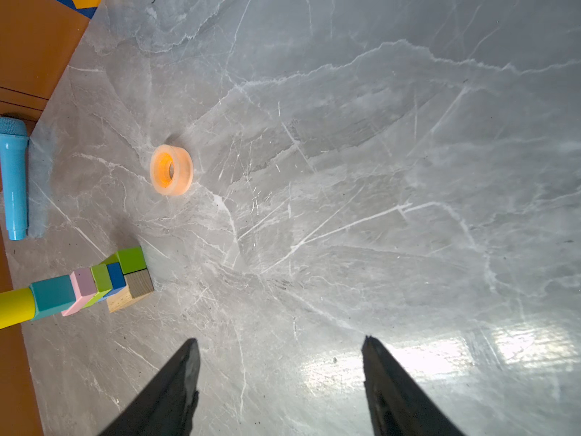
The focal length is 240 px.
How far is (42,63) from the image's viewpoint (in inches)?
15.84

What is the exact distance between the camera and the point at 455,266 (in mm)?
162

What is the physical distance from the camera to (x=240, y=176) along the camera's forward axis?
236 mm

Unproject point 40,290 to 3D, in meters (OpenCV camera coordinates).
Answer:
(-0.252, 0.069, 0.239)

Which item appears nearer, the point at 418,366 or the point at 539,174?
the point at 539,174

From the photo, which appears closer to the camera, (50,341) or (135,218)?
(135,218)

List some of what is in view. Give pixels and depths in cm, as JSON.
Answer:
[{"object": "teal cube", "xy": [52, 294], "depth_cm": 24.3}, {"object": "tan brick", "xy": [131, 291], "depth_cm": 29.3}, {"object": "yellow cylinder", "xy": [9, 309], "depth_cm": 21.8}, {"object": "lime green block", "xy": [130, 260], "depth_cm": 30.5}]

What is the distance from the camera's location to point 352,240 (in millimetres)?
191

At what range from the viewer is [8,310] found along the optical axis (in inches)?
8.60

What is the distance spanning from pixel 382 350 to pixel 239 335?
0.656 feet

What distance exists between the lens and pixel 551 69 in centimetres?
13.5

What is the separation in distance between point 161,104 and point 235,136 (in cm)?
12.2

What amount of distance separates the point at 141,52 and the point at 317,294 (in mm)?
341

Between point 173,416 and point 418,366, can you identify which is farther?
point 418,366

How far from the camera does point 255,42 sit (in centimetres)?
21.8

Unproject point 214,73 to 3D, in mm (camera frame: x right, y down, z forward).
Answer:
(-78, -137, 242)

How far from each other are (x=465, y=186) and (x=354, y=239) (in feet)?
0.251

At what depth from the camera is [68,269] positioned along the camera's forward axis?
433 mm
